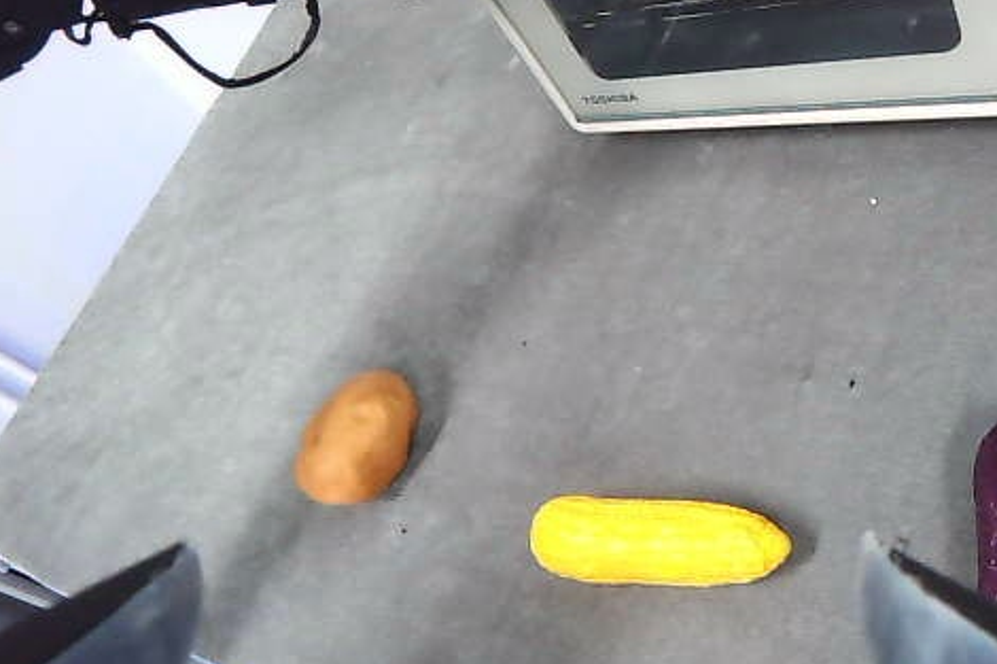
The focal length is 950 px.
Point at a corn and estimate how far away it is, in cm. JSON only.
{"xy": [614, 542], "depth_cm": 46.4}
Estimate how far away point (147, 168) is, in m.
1.603
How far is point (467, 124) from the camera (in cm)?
76.2
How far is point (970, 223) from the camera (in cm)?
49.3
